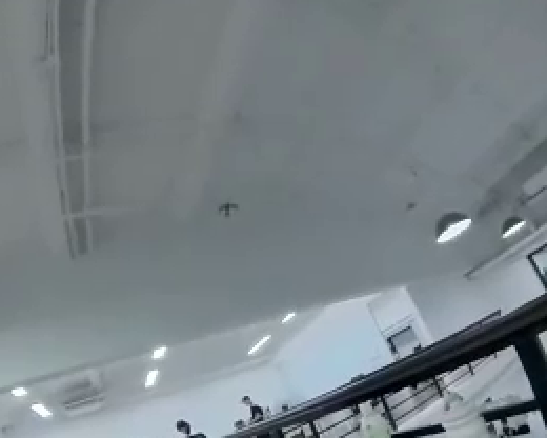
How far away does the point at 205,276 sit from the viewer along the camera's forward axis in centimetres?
377.0

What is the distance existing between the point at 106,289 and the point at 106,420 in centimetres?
311.4

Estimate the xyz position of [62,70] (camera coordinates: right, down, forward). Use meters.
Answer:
(-1.399, -1.159, 2.066)

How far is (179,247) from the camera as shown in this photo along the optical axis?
3819mm

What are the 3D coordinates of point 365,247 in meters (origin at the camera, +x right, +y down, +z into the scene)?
(1.489, 0.412, 5.285)

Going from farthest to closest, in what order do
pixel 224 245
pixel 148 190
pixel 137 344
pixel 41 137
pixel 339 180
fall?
pixel 339 180 → pixel 224 245 → pixel 148 190 → pixel 137 344 → pixel 41 137

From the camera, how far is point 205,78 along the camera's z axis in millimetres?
2817

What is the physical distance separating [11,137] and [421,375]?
297.8cm

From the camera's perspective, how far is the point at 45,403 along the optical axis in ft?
12.804

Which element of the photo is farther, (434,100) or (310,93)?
(434,100)

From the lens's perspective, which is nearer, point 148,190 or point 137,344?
point 137,344

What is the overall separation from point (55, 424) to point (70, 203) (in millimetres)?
4240

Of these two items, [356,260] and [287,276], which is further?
[356,260]

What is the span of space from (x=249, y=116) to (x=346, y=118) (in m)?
1.206

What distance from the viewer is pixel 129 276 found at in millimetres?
3349

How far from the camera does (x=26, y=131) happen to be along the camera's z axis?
2.158 meters

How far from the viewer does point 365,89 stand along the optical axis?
3.665 m

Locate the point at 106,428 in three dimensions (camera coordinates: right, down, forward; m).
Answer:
(-2.954, 3.478, 4.222)

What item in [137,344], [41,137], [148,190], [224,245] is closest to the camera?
[41,137]

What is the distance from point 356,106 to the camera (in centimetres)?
381.9

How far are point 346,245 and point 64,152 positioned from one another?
4008 millimetres

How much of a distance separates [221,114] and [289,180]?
1.443m

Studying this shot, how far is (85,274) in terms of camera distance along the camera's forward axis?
3133 mm
